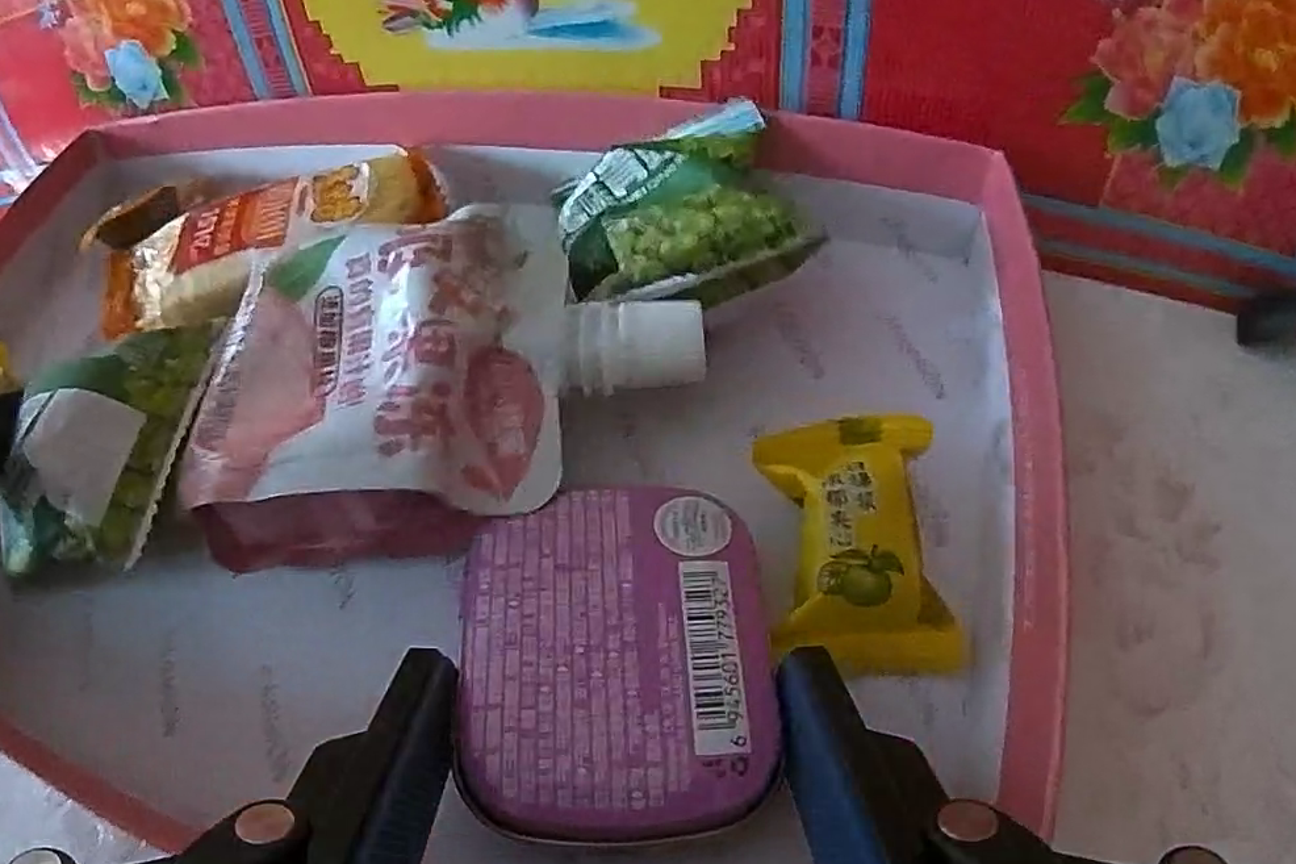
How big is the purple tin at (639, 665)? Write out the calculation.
Real size ≈ 4.5 cm
Endpoints: (462, 665), (770, 665)
Size in the image = 770 − 462 = 308 px
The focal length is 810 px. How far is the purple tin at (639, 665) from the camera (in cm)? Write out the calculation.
Depth = focal length × real size / size in the image = 810 × 4.5 / 308 = 11.8 cm
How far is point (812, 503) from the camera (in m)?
0.131
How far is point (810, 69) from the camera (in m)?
0.163
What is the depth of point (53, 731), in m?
0.129
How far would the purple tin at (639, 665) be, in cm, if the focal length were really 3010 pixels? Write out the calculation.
Depth = focal length × real size / size in the image = 3010 × 4.5 / 308 = 44.0 cm
